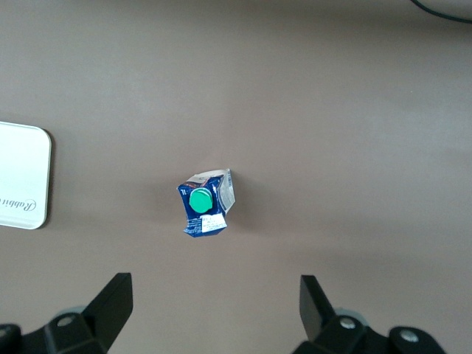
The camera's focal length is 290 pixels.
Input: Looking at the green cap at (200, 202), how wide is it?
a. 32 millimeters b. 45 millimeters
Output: a. 32 millimeters
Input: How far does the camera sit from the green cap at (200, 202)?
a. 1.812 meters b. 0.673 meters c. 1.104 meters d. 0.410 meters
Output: d. 0.410 meters
